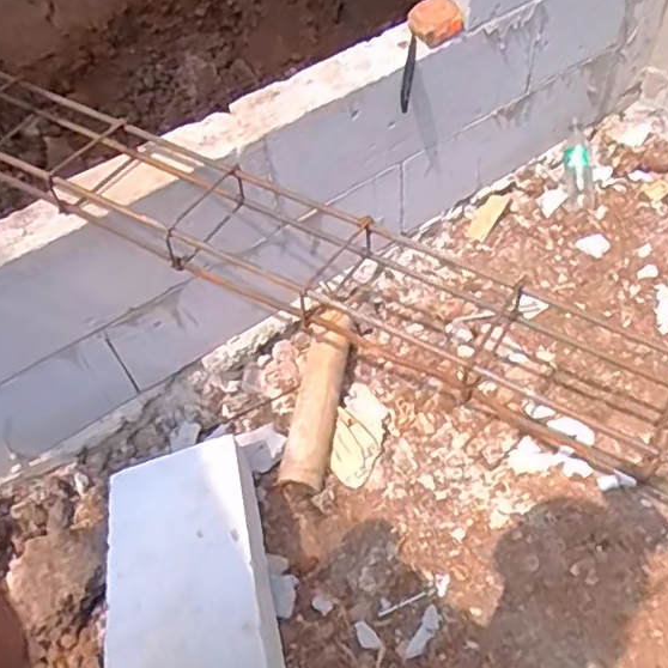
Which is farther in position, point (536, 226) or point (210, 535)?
point (536, 226)

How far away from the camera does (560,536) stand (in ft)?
3.04

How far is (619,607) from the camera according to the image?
2.733ft

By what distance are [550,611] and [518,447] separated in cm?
31.9

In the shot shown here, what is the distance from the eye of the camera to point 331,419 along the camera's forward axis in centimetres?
115.7

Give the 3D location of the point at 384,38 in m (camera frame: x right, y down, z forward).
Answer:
(0.086, -0.500, 1.118)

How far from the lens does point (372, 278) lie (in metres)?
1.39

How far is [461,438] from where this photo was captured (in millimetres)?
1163

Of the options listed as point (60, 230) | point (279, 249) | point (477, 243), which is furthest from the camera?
point (477, 243)

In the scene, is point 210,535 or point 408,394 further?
point 408,394

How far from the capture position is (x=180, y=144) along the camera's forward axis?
3.238 feet

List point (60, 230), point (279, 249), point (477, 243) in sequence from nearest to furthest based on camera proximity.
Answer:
point (60, 230) → point (279, 249) → point (477, 243)

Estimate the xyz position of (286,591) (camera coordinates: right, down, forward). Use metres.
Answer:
(-0.068, 0.376, 0.996)

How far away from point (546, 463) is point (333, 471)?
1.146ft

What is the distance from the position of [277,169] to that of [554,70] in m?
0.68

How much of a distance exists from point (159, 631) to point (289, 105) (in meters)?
0.77

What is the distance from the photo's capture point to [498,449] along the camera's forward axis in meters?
1.13

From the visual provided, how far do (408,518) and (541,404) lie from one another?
0.32 metres

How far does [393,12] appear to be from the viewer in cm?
162.2

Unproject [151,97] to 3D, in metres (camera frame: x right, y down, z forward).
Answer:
(-0.412, -0.534, 1.520)

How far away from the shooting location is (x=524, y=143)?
1456 millimetres

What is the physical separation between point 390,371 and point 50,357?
58.7 centimetres

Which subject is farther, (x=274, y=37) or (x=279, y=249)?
(x=274, y=37)
